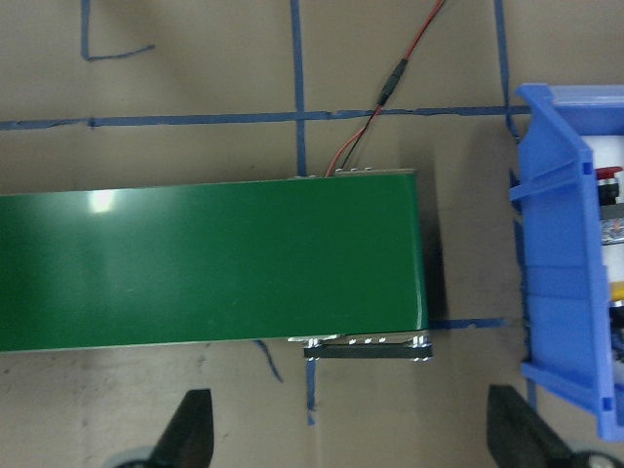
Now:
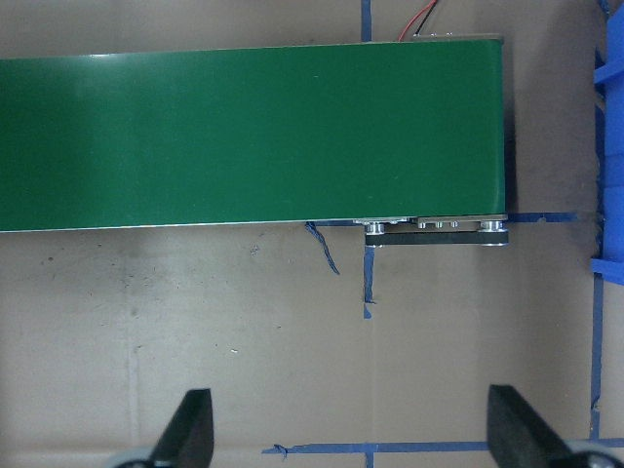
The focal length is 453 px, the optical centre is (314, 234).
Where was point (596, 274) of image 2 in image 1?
[527, 378]
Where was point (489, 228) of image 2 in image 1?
[414, 344]
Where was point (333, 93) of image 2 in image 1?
[267, 222]
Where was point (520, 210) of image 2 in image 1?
[451, 317]
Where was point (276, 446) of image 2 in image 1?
out of view
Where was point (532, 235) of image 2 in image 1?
[464, 340]
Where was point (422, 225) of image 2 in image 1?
[352, 342]
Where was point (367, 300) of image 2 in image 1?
[310, 407]
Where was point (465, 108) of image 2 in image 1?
[386, 234]
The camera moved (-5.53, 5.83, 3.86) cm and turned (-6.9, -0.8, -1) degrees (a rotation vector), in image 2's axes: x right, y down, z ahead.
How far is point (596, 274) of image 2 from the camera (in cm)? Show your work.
Same point in image 1: (527, 378)
Lens distortion: small
Without the rotation = (527, 378) rotated by (6.9, 0.8, 1) degrees = (526, 324)
Parallax in x = 526 - 596 = -70 px
Pixels from centre = 526 - 314 = 212 px
Depth = (focal length × move right - pixels from centre × move ahead) / parallax = (453 × (-5.53) - 212 × 3.86) / (-70) = (-2505.09 - 818.32) / (-70) = -3323.41 / (-70) = 47.5 cm
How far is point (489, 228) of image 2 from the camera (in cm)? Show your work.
Same point in image 1: (414, 344)
Lens distortion: small
Without the rotation = (414, 344) rotated by (6.9, 0.8, 1) degrees = (417, 290)
Parallax in x = 417 - 489 = -72 px
Pixels from centre = 417 - 314 = 103 px
Depth = (focal length × move right - pixels from centre × move ahead) / parallax = (453 × (-5.53) - 103 × 3.86) / (-72) = (-2505.09 - 397.58) / (-72) = -2902.67 / (-72) = 40.3 cm
